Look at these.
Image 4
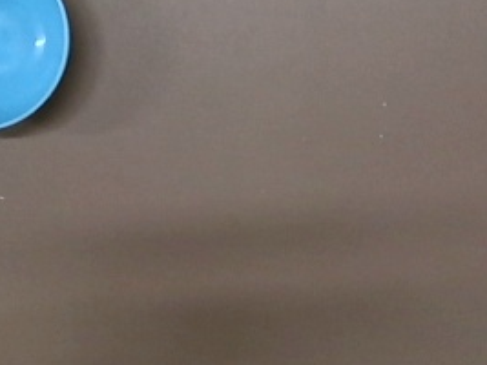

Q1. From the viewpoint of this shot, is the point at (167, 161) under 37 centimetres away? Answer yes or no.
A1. no

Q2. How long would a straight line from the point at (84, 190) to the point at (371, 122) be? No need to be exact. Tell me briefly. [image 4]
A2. They're about 23 centimetres apart.

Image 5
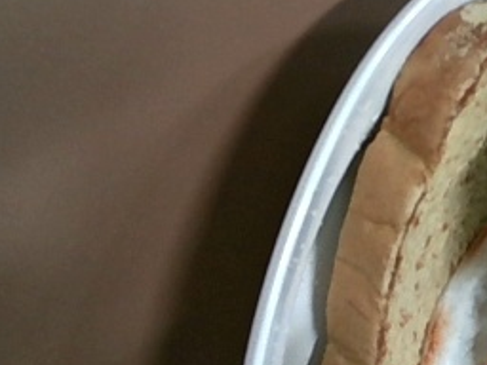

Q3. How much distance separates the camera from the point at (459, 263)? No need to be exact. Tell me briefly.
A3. The point at (459, 263) sits about 22 centimetres away.

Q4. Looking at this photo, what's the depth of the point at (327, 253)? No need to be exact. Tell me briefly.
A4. That's 20 centimetres.

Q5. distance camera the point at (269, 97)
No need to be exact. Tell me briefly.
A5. The depth is 18 centimetres.

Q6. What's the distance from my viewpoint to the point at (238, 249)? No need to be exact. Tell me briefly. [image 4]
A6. The camera is 57 centimetres from the point at (238, 249).

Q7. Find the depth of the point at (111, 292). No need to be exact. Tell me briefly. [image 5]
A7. 16 centimetres from the camera.

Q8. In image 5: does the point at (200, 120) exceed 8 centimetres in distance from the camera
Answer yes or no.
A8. yes

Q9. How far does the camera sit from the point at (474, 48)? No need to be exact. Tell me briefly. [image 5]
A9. The depth is 18 centimetres.

